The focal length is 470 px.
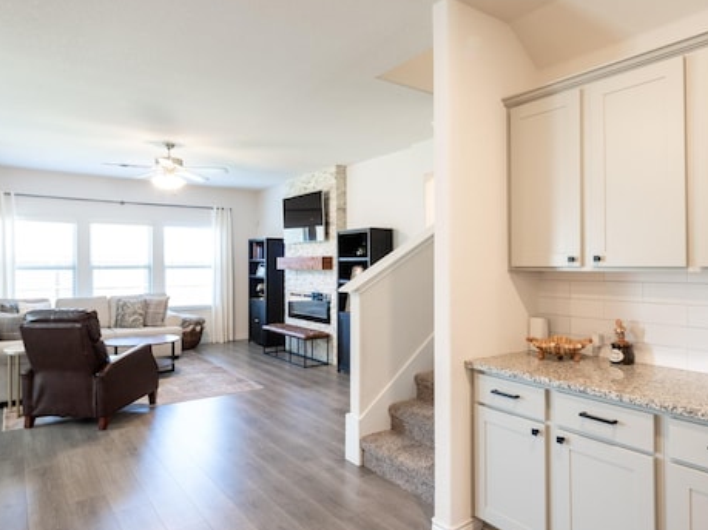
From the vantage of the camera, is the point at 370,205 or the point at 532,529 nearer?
the point at 532,529

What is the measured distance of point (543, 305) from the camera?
8.98 feet

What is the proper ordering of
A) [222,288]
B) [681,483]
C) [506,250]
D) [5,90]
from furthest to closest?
1. [222,288]
2. [5,90]
3. [506,250]
4. [681,483]

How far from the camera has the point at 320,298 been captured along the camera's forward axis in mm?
6976

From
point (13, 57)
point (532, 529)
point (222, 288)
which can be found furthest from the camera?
point (222, 288)

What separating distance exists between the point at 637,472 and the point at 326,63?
9.71 feet

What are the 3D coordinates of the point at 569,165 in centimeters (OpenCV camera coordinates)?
(110, -50, 231)

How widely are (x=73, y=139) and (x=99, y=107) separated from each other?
146 cm

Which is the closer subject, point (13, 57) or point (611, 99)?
point (611, 99)

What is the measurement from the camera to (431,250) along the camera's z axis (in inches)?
139

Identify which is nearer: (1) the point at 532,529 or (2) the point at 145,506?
(1) the point at 532,529

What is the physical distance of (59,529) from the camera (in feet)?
8.62

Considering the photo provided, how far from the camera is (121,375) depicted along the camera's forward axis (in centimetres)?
437

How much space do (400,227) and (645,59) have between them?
3870mm

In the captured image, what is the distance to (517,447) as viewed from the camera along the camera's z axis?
2.18 metres

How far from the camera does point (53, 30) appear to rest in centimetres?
285

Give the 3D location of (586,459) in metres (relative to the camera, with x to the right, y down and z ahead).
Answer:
(0.98, 0.82, 1.91)

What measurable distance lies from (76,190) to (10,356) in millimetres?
3766

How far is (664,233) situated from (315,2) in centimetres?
205

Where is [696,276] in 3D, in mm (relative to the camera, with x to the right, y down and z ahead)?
(1613, 54, 2106)

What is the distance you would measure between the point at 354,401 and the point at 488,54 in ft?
7.91

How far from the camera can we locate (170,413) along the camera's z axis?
460 centimetres

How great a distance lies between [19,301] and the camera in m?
6.74
